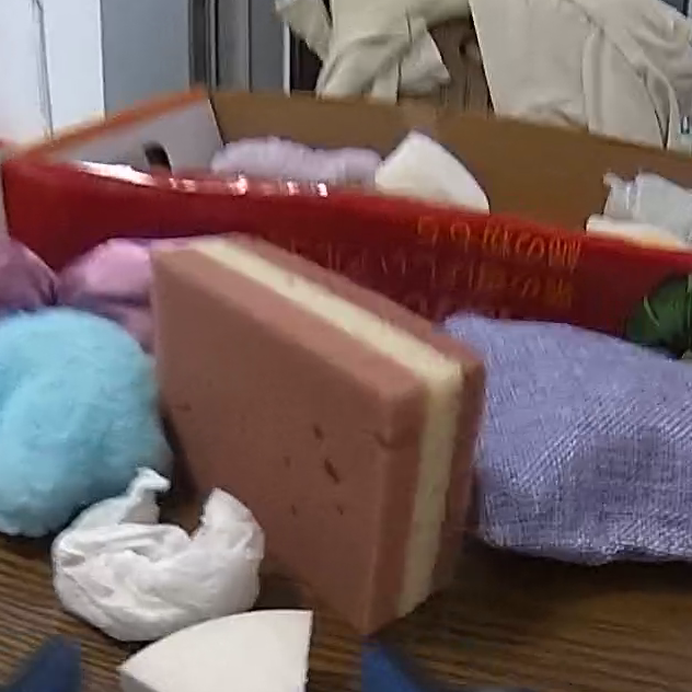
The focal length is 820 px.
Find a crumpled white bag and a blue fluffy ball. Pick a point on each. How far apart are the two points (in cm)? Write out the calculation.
Crumpled white bag: at (157, 564), depth ≈ 19.0 cm
Blue fluffy ball: at (31, 431), depth ≈ 22.5 cm
Difference in the image plane ≈ 5.0 cm
Depth difference = 22.5 − 19.0 = 3.5 cm
Total distance = √(difference in the image plane² + depth difference²) = √(5.0² + 3.5²) = 6.1 cm
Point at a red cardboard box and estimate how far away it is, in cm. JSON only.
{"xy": [387, 229], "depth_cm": 27.9}
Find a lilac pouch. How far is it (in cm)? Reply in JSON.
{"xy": [649, 470], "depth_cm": 20.3}
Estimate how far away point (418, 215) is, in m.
0.273
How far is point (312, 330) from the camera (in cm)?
18.4
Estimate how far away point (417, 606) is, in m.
0.204
